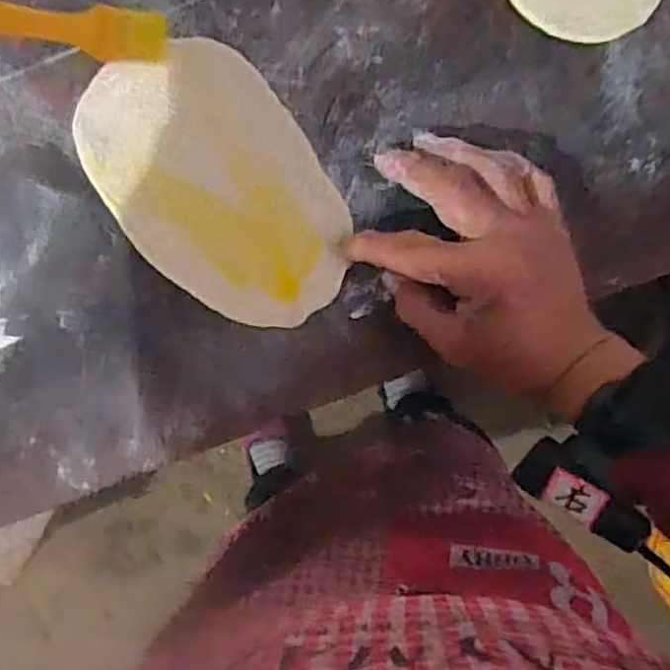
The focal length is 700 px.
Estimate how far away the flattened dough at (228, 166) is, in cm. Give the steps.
Endpoints: (124, 60), (300, 325)
True size ≈ 16.8 cm
Apparent size = sqrt((300 - 124)^2 + (325 - 60)^2) = 318 px
Distance = focal length * true size / apparent size = 700 * 16.8 / 318 = 37.0 cm
